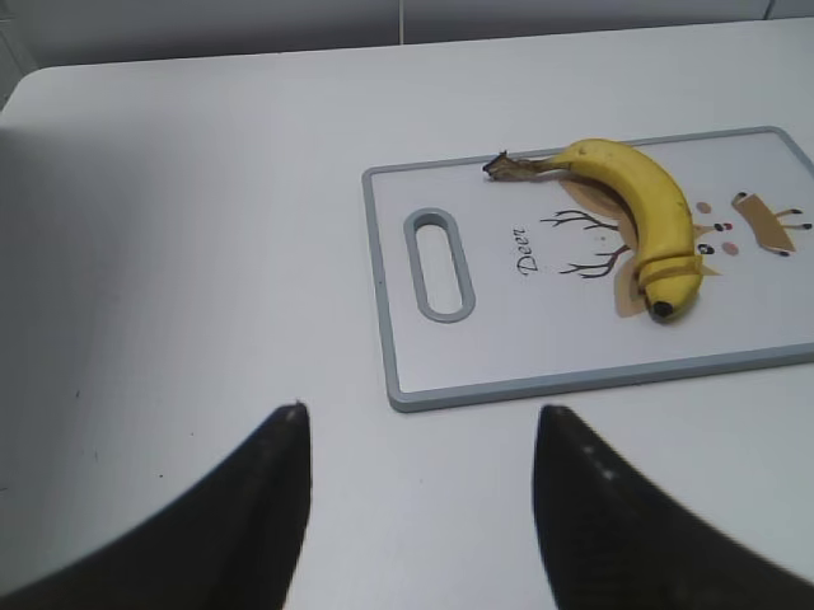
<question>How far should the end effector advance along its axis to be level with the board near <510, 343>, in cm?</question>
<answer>About 26.9 cm</answer>
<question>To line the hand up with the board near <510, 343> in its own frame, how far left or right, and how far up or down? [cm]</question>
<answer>6.1 cm to the right, 10.6 cm down</answer>
